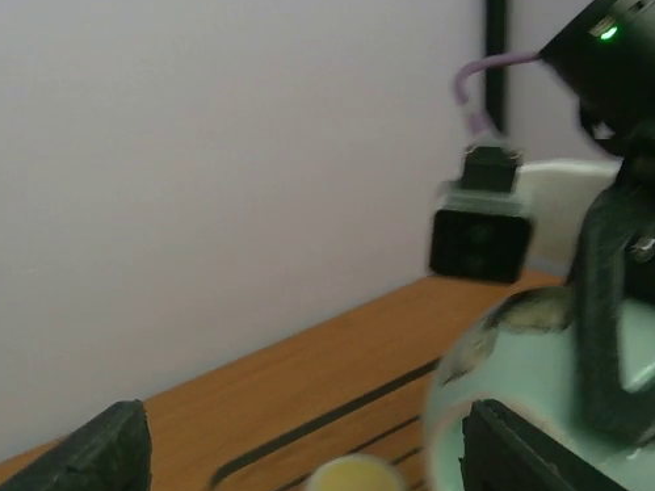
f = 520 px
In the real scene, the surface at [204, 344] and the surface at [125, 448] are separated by 58.5 centimetres, point to point.
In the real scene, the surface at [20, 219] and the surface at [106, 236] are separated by 8.7 centimetres, point to point.
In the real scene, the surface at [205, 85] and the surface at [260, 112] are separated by 7.7 centimetres, point to point.
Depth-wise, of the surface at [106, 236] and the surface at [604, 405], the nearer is the surface at [604, 405].
